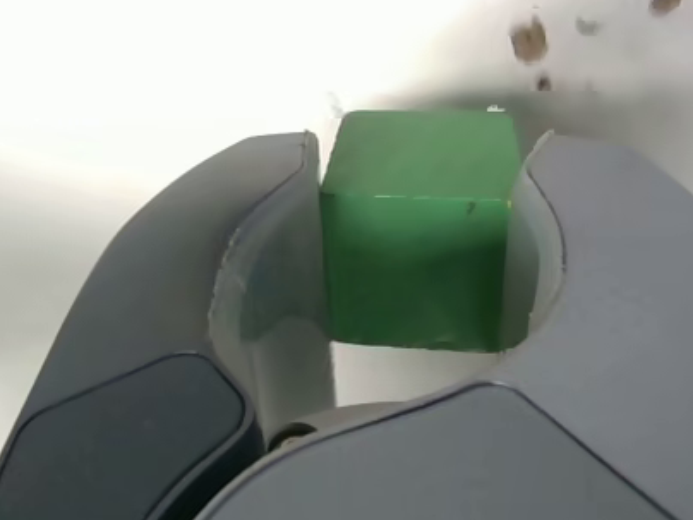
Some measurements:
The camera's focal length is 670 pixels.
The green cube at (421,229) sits 0.121 meters from the camera.
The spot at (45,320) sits 0.290 meters from the camera.
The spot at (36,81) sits 0.230 meters from the camera.
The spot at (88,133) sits 0.238 meters from the camera.
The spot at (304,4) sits 0.206 meters from the camera.
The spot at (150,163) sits 0.243 meters from the camera.
